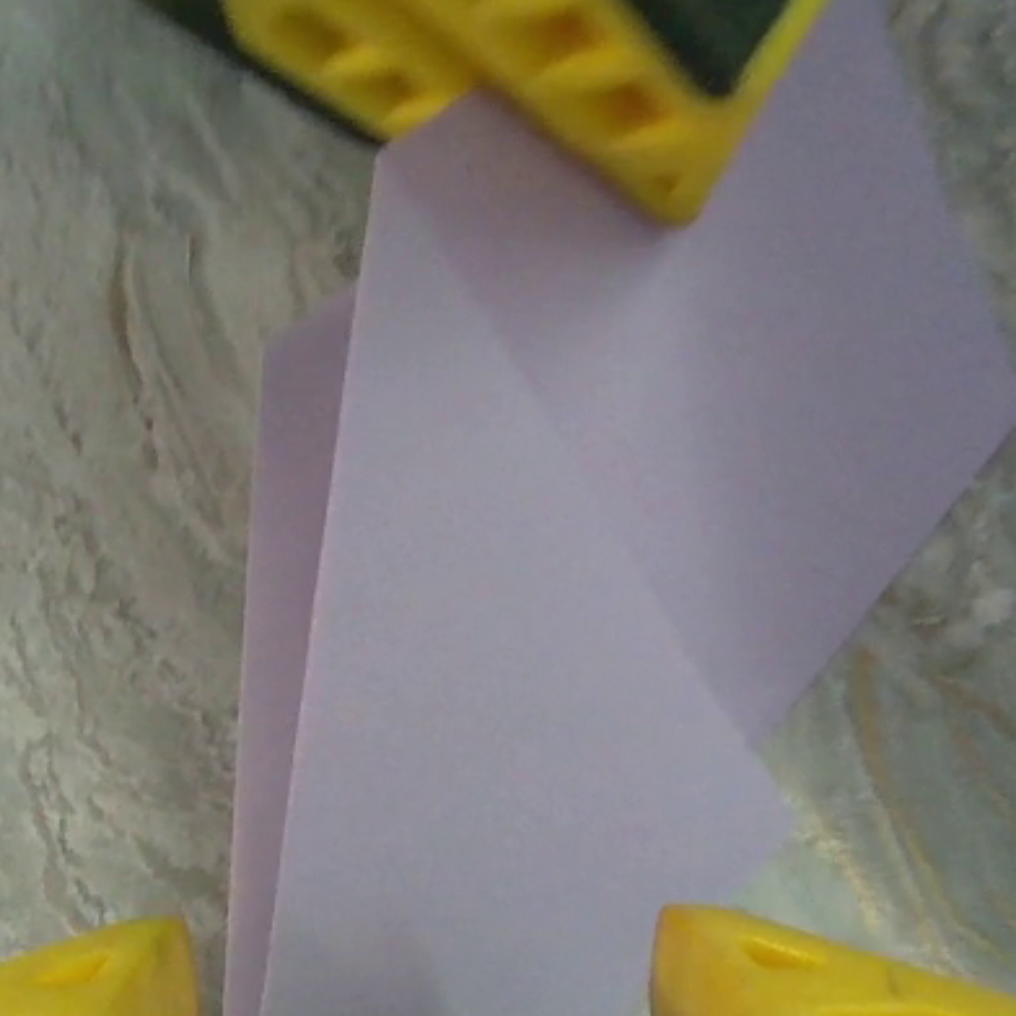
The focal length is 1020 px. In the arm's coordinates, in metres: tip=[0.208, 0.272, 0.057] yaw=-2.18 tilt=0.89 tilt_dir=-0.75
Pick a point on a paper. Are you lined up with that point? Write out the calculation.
Paper: at (524, 791)
Spot straight below the gripper: (393, 977)
Gap right in the image ≈ 0.015 m
Gap up in the image ≈ 0.020 m
Image right, in the arm's axes = (cos(yaw), sin(yaw)) = (cos(-2.18), sin(-2.18)) = (-0.572, -0.820)
Image up, in the arm's axes = (-sin(yaw), cos(yaw)) = (0.820, -0.572)
Move = gap right * image right + gap up * image up = 0.015 * (-0.572, -0.820) + 0.020 * (0.820, -0.572) = (0.008, -0.024) m
New position = tip + move = (0.208, 0.272) + (0.008, -0.024) = (0.216, 0.248) m
Length of the move = sqrt(0.008^2 + (-0.024)^2) = 0.025 m
Lined up (within 0.02 m)? 0.025 >= 0.02, so no
